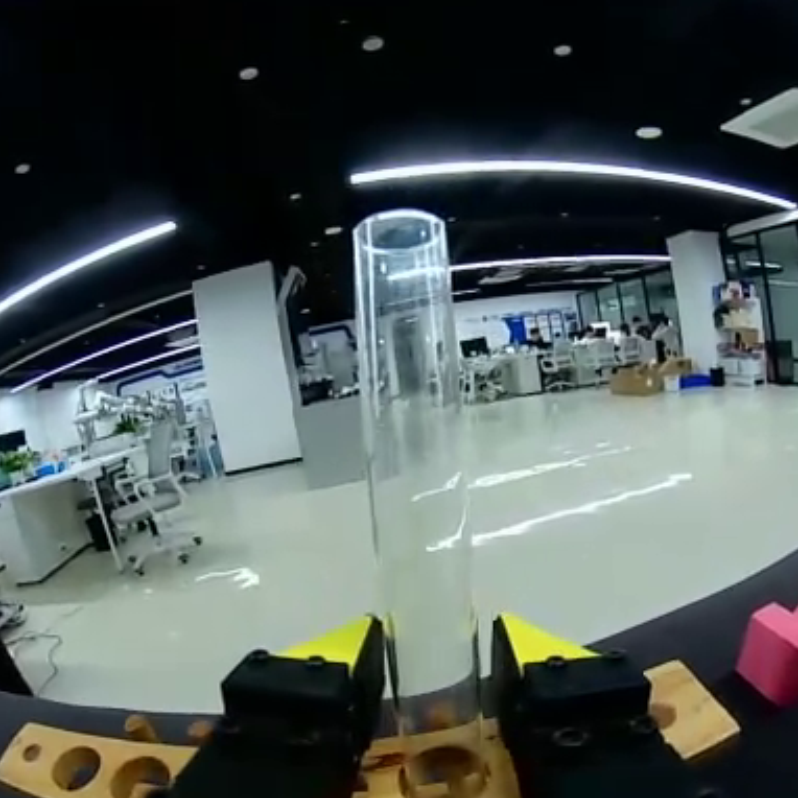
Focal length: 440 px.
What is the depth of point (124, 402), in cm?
352.0
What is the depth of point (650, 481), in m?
2.730
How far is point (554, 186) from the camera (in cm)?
410.1
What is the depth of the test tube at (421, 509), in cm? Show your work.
Real span: about 2.0 cm
Opposite edges: (372, 513), (466, 506)
Span in the image = sqrt((466 - 372)^2 + (513 - 506)^2) = 94 px
Depth = focal length * real span / span in the image = 440 * 2.0 / 94 = 9.4 cm
